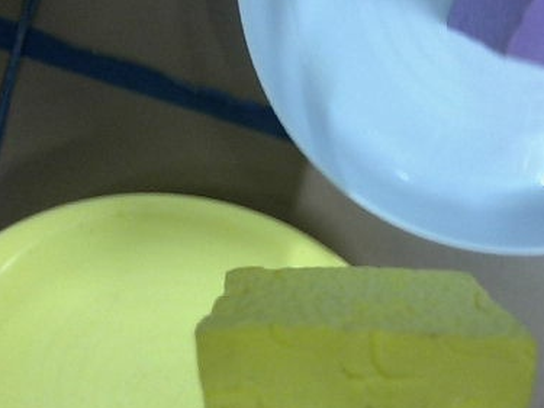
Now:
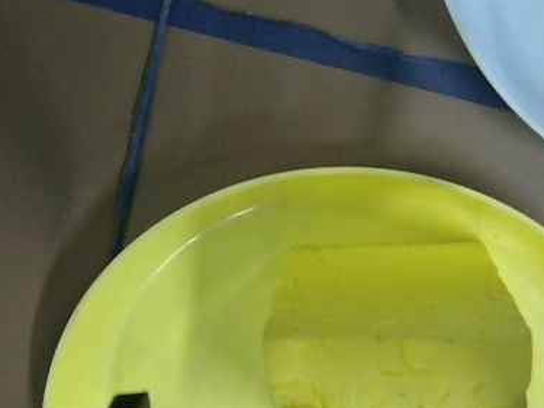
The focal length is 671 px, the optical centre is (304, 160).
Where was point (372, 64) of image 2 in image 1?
[203, 104]
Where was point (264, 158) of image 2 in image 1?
[107, 177]
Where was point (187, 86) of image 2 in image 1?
[39, 111]
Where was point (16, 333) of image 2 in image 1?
out of view
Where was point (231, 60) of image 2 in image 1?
[78, 91]
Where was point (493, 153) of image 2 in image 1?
[303, 185]
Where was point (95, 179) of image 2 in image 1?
out of view
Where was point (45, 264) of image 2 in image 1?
out of view
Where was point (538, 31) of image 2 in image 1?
[340, 91]
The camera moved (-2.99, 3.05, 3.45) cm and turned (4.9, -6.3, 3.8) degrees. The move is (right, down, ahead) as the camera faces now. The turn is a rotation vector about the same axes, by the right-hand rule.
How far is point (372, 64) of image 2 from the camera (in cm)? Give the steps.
In image 1: (203, 104)
Lens distortion: small
Without the rotation = (203, 104) rotated by (-4.9, 6.3, -3.8) degrees = (276, 166)
Disparity in y = 166 - 64 = 102 px
Pixels from centre = 166 - 160 = 6 px
Depth = (focal length × move down - pixels from centre × move ahead) / disparity = (671 × 3.05 - 6 × 3.45) / 102 = (2046.55 - 20.7) / 102 = 2025.85 / 102 = 19.9 cm
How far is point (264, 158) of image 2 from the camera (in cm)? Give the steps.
In image 1: (107, 177)
Lens distortion: small
Without the rotation = (107, 177) rotated by (-4.9, 6.3, -3.8) degrees = (187, 244)
Disparity in y = 244 - 158 = 86 px
Pixels from centre = 244 - 160 = 84 px
Depth = (focal length × move down - pixels from centre × move ahead) / disparity = (671 × 3.05 - 84 × 3.45) / 86 = (2046.55 - 289.8) / 86 = 1756.75 / 86 = 20.4 cm
